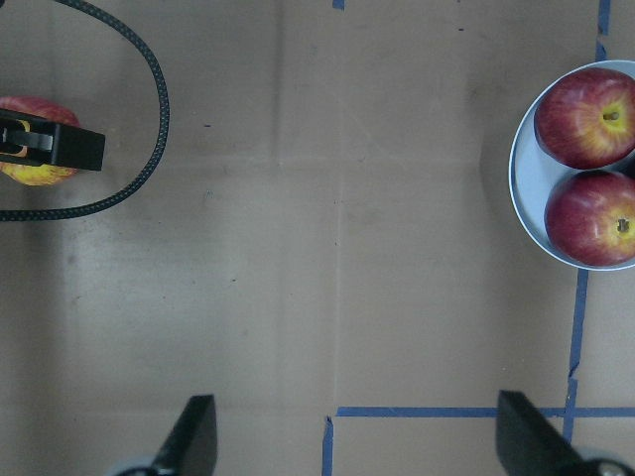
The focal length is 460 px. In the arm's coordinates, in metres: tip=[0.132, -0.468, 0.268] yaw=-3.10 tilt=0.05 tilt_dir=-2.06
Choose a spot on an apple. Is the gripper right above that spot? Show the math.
Apple: pixel (585, 116)
Going straight down, the gripper lands at: (327, 284)
Offset right in the image: about 0.196 m
Offset up in the image: about 0.134 m
Image right, in the arm's axes = (cos(yaw), sin(yaw)) = (cos(-3.10), sin(-3.10)) = (-0.999, -0.042)
Image up, in the arm's axes = (-sin(yaw), cos(yaw)) = (0.042, -0.999)
Move = offset right * image right + offset up * image up = 0.196 * (-0.999, -0.042) + 0.134 * (0.042, -0.999) = (-0.190, -0.142) m
New position = tip + move = (0.132, -0.468) + (-0.190, -0.142) = (-0.058, -0.610) m
Distance to move = sqrt((-0.190)^2 + (-0.142)^2) = 0.237 m
Lined up (within 0.02 m)? 0.237 >= 0.02, so no
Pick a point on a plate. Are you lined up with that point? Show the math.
Plate: pixel (534, 173)
Going straight down, the gripper lands at: (327, 284)
Offset right in the image: about 0.187 m
Offset up in the image: about 0.097 m
Image right, in the arm's axes = (cos(yaw), sin(yaw)) = (cos(-3.10), sin(-3.10)) = (-0.999, -0.042)
Image up, in the arm's axes = (-sin(yaw), cos(yaw)) = (0.042, -0.999)
Move = offset right * image right + offset up * image up = 0.187 * (-0.999, -0.042) + 0.097 * (0.042, -0.999) = (-0.183, -0.105) m
New position = tip + move = (0.132, -0.468) + (-0.183, -0.105) = (-0.051, -0.573) m
Distance to move = sqrt((-0.183)^2 + (-0.105)^2) = 0.211 m
Lined up (within 0.02 m)? 0.211 >= 0.02, so no
